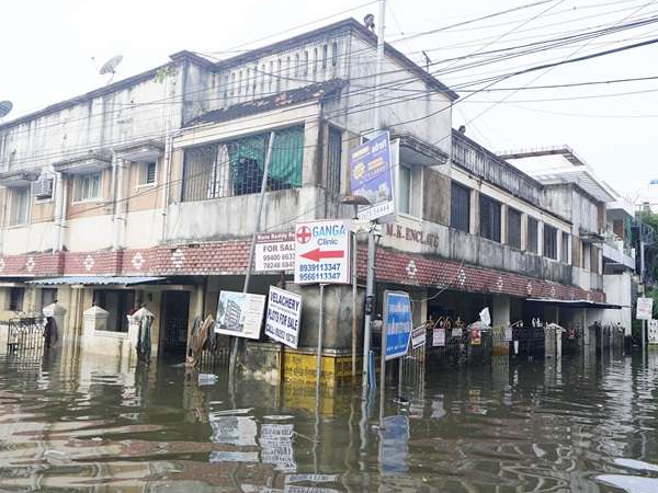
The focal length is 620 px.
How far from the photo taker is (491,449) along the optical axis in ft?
25.4

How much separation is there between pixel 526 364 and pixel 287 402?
1328 cm

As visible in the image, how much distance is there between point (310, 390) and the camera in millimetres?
12721

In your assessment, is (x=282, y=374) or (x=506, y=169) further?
(x=506, y=169)

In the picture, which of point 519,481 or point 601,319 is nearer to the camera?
point 519,481

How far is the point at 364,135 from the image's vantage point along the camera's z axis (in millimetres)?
14824

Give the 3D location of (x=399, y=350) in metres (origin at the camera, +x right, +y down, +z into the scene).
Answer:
(1.46, 2.15, 12.73)

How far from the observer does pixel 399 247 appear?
52.6 ft

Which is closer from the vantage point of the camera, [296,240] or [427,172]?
[296,240]

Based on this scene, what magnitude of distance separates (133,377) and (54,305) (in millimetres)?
8331

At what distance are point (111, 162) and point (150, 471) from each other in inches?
612

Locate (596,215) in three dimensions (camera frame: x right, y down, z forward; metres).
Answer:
(14.57, -1.69, 34.13)

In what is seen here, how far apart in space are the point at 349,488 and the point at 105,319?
15.1m

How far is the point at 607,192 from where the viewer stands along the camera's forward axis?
113 feet

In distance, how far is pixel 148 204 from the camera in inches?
736

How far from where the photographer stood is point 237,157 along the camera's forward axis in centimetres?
1636

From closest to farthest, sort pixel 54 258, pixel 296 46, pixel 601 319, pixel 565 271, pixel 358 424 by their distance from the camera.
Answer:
pixel 358 424 < pixel 296 46 < pixel 54 258 < pixel 565 271 < pixel 601 319

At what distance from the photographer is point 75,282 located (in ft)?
63.9

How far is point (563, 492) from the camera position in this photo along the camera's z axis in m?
5.98

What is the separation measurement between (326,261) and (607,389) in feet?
25.5

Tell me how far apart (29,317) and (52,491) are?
58.4ft

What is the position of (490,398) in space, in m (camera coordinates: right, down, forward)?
(3.31, 3.12, 12.61)

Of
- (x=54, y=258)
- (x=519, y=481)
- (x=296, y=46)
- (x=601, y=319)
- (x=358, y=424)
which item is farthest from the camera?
(x=601, y=319)
